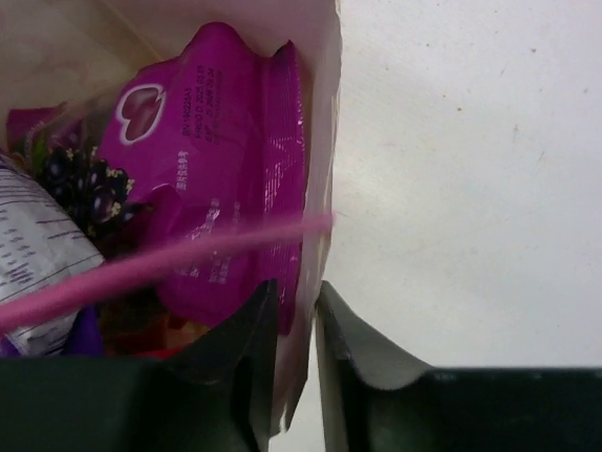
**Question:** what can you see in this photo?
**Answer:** there's an open bag with a few shiny snack packets in it, a blurry pink strip across it, a pale surface and the dark gripper at the bottom.

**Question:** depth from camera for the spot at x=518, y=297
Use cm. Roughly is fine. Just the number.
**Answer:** 45

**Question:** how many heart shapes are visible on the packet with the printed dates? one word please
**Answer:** one

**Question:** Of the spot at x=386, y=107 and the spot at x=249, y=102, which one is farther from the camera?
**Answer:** spot at x=386, y=107

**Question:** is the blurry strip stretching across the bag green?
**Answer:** no, it's pink

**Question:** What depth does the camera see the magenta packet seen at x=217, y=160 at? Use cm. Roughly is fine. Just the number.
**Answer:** 16

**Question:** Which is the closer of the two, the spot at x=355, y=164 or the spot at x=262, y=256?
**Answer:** spot at x=262, y=256

